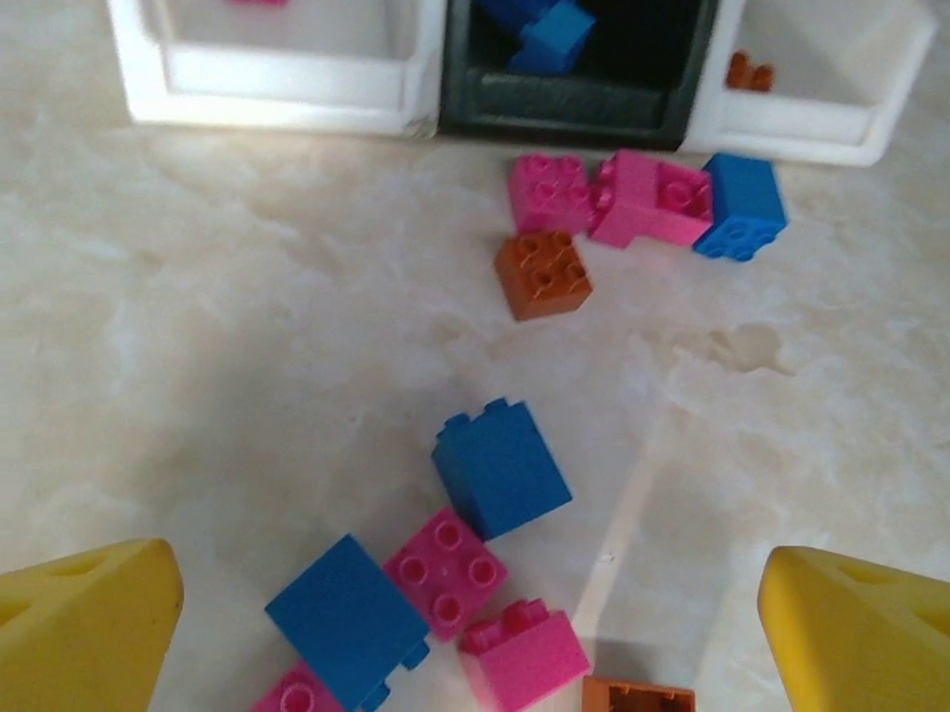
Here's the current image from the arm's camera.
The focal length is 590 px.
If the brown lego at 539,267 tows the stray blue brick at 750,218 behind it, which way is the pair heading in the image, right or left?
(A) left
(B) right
(A)
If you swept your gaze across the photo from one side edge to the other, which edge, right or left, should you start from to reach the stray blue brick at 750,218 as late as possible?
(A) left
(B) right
(A)
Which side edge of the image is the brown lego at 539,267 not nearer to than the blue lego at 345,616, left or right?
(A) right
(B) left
(B)
